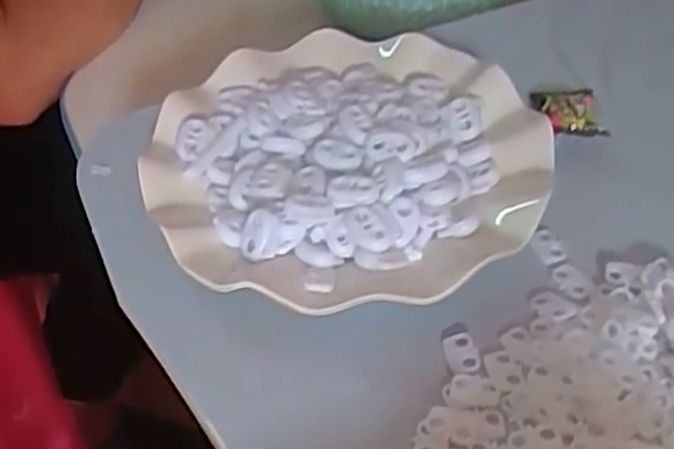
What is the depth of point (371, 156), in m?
0.35
